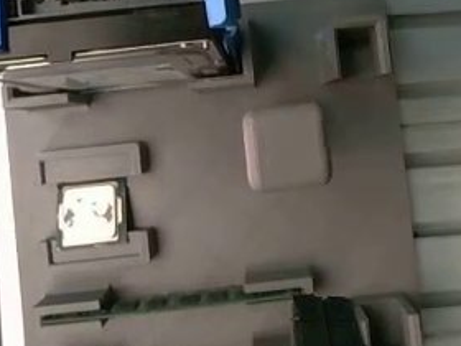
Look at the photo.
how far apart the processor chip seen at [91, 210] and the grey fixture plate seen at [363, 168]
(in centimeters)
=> 14.9
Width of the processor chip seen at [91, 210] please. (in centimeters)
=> 3.8
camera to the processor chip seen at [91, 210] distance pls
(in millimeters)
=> 349
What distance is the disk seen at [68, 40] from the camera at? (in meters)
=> 0.215
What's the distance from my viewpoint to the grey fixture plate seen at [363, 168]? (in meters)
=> 0.362
